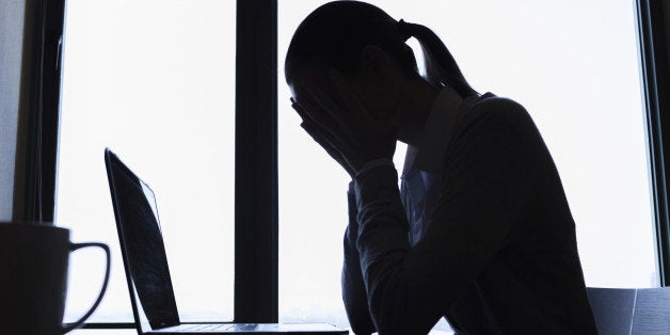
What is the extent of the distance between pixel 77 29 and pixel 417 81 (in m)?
1.45

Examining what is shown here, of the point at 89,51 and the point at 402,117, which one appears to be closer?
the point at 402,117

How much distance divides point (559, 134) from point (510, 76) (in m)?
0.25

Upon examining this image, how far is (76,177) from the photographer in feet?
6.57

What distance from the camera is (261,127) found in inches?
81.7

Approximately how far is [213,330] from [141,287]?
5.5 inches

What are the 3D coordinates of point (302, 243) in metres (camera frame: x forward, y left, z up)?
(2.03, 0.10, -0.23)

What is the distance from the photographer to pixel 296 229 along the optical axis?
204 centimetres

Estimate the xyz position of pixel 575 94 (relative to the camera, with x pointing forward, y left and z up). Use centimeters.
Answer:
(221, -79, 24)

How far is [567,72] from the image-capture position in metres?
2.23

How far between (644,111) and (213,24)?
1.49 metres

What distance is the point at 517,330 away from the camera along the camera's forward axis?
2.76 feet

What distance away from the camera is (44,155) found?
2006 millimetres

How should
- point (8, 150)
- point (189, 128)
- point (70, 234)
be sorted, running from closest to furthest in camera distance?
1. point (70, 234)
2. point (8, 150)
3. point (189, 128)

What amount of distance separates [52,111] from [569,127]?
1.62 m

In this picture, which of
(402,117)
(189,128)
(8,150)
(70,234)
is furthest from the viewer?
(189,128)

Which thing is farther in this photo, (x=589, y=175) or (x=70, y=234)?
(x=589, y=175)

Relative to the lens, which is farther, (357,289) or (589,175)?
(589,175)

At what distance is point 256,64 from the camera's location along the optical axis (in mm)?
2105

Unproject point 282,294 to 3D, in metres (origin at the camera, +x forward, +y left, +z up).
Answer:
(2.02, 0.16, -0.38)

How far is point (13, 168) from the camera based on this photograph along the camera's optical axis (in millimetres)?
1779

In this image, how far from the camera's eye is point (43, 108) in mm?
2031

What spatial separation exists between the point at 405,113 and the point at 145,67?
125 centimetres
